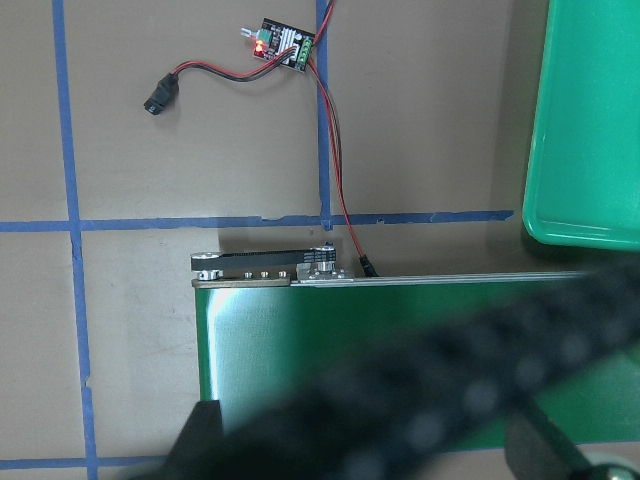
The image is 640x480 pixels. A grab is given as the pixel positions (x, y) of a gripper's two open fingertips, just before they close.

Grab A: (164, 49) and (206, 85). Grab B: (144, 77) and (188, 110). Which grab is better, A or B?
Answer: B

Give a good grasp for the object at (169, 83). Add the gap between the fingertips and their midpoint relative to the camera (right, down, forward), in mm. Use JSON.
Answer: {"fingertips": [[148, 83], [183, 105]], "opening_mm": 36, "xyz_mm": [-144, -136, 427]}

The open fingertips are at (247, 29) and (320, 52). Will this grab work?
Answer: Yes

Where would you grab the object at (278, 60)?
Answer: [[244, 42], [317, 62]]

